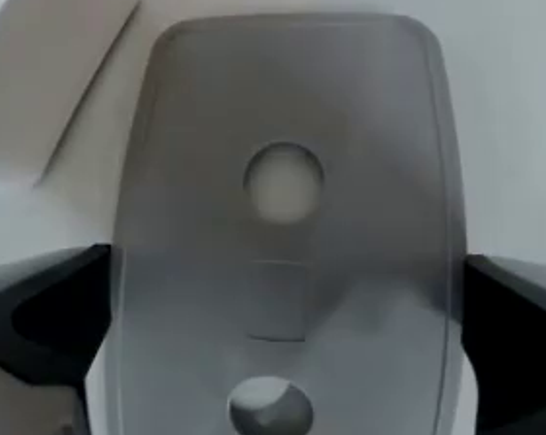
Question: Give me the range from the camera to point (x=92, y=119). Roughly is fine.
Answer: 126 millimeters

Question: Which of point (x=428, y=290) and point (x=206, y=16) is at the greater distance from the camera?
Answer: Point (x=206, y=16)

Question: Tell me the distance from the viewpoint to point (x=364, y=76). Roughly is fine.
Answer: 93 millimeters

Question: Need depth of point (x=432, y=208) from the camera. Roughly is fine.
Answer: 91 millimeters

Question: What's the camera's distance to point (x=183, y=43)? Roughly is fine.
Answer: 102 millimeters

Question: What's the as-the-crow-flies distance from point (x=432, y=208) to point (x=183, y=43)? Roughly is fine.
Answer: 114 millimeters

